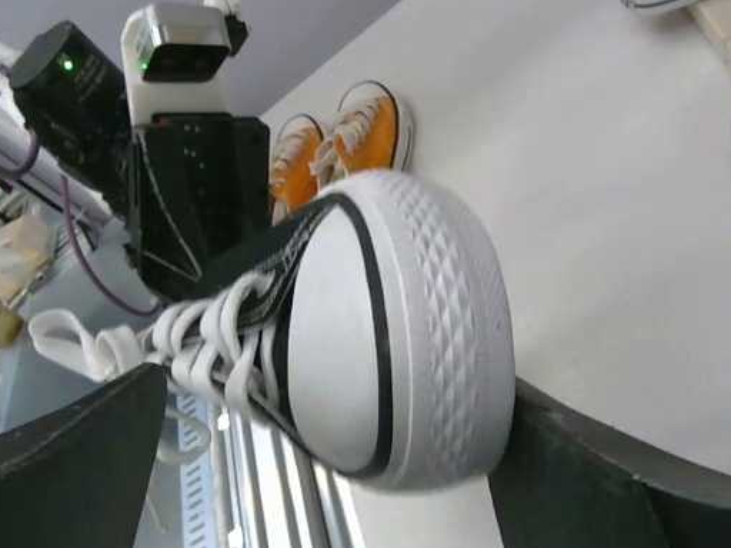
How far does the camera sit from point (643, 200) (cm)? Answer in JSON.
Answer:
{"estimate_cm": 41.1}
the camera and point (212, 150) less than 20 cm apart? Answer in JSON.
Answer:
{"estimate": false}
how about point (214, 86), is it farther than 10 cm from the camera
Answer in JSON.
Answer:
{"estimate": true}
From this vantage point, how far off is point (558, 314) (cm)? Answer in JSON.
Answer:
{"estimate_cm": 39.8}
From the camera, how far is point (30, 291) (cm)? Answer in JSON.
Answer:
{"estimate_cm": 95.8}
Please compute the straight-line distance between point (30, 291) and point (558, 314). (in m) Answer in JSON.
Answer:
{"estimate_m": 0.921}
